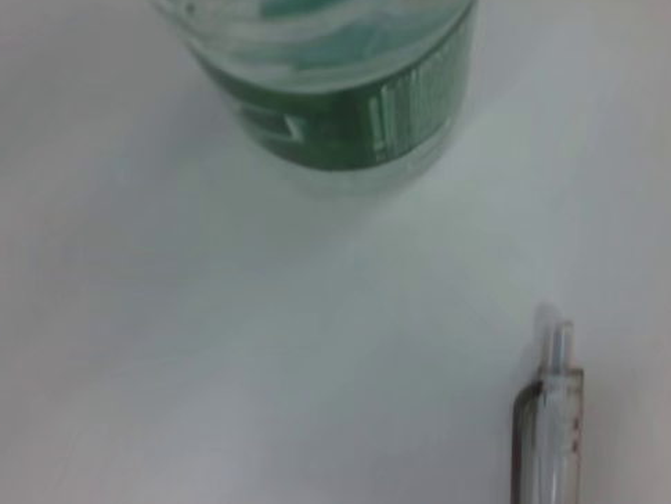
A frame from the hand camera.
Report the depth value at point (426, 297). 0.209 meters.
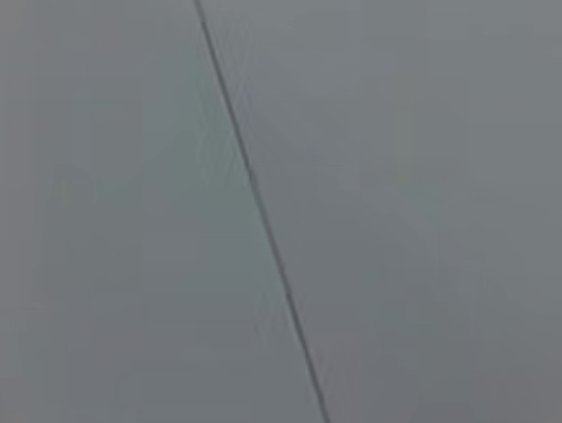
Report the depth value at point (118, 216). 0.636 meters.
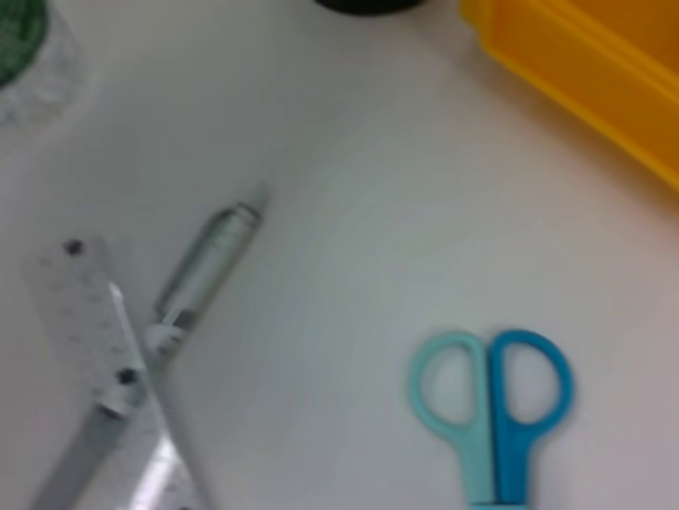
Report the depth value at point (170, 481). 0.211 meters.
